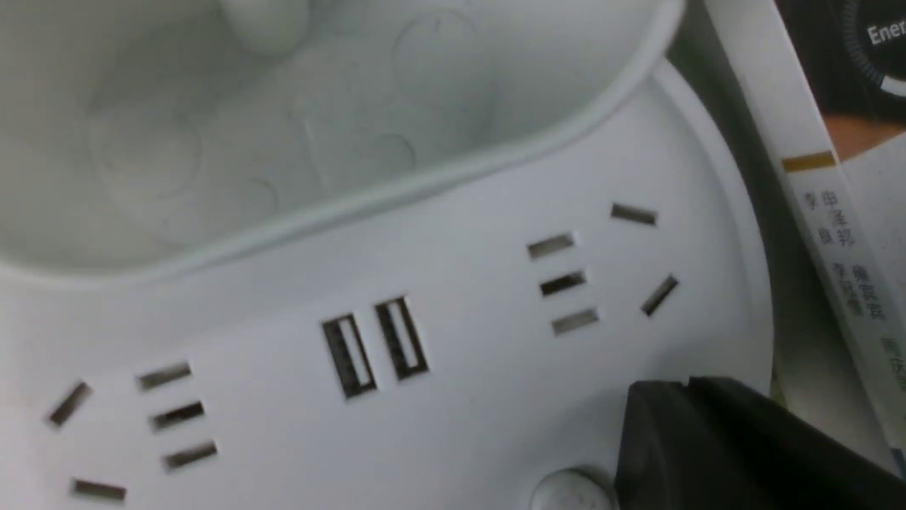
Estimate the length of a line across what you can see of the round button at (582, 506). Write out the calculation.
Real size ≈ 1.3 cm
Edges: (531, 506), (614, 506)
Size in the image = 614 - 531 = 83 px
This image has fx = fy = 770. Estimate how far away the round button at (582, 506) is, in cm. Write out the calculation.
Depth = focal length × real size / size in the image = 770 × 1.3 / 83 = 12.1 cm
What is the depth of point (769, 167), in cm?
13.7
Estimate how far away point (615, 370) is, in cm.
12.2
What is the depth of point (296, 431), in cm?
11.7
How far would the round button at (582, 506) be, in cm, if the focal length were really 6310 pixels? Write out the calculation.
Depth = focal length × real size / size in the image = 6310 × 1.3 / 83 = 98.8 cm
